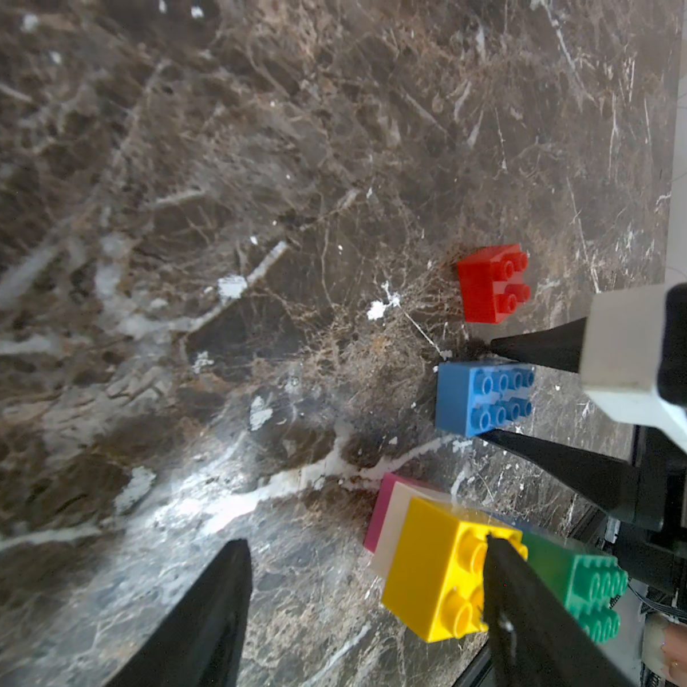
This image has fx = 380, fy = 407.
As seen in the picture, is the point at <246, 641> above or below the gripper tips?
below
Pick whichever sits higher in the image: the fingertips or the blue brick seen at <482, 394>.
the blue brick seen at <482, 394>
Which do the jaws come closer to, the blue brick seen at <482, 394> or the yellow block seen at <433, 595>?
yellow block
